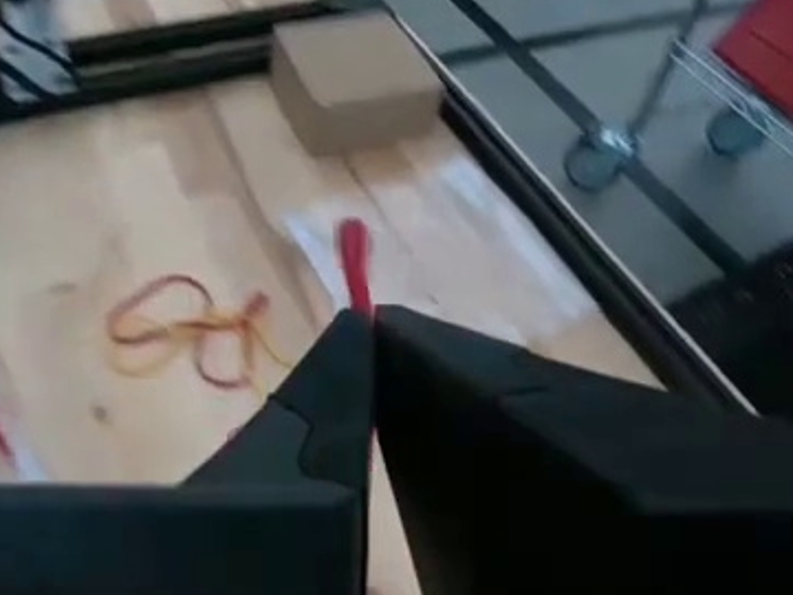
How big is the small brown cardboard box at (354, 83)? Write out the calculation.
Real size ≈ 12.7 cm
Opposite edges: (277, 94), (436, 73)
Apparent size = √((436 - 277)² + (94 - 73)²) = 160 px
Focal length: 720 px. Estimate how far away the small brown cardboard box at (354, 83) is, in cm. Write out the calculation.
Depth = focal length · real size / apparent size = 720 · 12.7 / 160 = 57.1 cm
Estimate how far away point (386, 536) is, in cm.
36.5
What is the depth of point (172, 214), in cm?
50.6
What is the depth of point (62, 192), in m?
0.513
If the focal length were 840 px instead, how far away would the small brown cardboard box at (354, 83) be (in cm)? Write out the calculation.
Depth = focal length · real size / apparent size = 840 · 12.7 / 160 = 66.7 cm
